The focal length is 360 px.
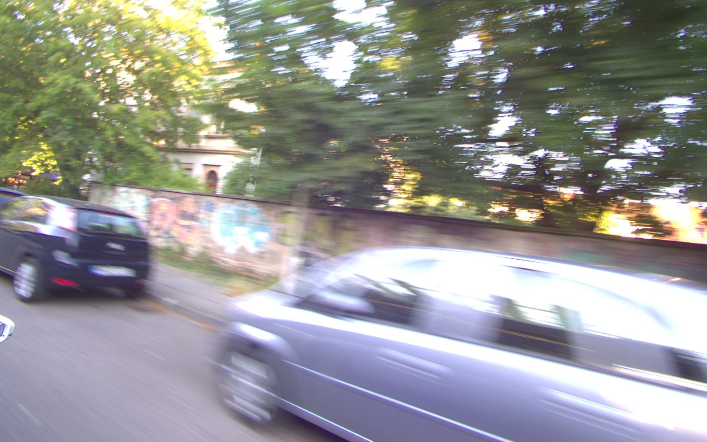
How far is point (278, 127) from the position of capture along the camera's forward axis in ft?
19.5

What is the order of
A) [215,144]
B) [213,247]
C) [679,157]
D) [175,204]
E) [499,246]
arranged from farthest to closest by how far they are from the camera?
[215,144] → [175,204] → [213,247] → [499,246] → [679,157]

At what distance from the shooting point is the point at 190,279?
878 cm

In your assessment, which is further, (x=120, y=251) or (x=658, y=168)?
(x=120, y=251)

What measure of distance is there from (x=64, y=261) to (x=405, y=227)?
18.5 ft

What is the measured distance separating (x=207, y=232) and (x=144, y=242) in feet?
15.1

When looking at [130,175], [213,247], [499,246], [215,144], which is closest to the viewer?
[499,246]

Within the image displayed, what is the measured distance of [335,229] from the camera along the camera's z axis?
839cm

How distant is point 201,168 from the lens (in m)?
20.8

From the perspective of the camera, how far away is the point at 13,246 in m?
5.44

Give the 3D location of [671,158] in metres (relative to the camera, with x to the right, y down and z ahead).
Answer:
(3.72, -0.82, 4.27)

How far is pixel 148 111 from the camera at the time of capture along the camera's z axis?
17.3m

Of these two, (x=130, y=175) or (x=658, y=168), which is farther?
(x=130, y=175)

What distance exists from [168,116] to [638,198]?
755 inches

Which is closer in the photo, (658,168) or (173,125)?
(658,168)

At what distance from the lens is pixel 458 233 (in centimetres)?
695

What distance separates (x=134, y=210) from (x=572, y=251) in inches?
517

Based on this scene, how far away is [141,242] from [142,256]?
0.83 ft

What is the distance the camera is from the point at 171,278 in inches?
336

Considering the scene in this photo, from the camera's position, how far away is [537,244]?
619 cm

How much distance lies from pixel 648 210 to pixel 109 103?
18.9 meters

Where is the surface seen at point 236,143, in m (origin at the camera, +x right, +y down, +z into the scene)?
(-2.53, -1.79, 7.76)

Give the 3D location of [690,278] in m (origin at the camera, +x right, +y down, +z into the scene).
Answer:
(4.80, 0.65, 5.19)
